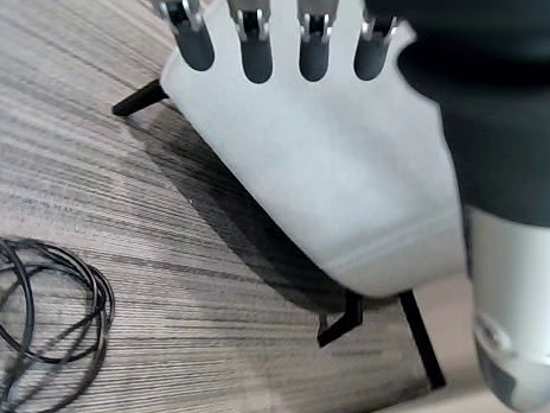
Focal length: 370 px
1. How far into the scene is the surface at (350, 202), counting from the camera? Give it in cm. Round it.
about 53 cm
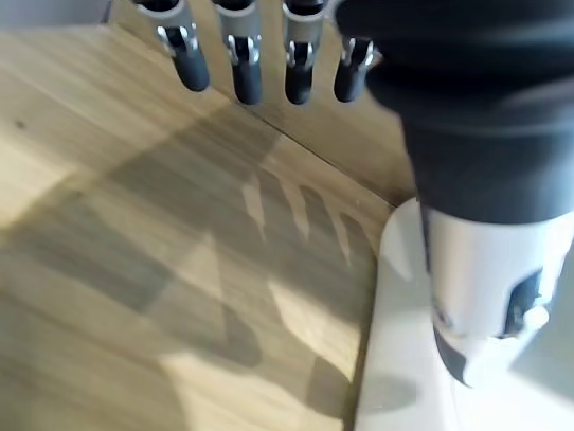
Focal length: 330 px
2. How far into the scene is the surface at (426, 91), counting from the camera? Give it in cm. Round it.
about 6 cm
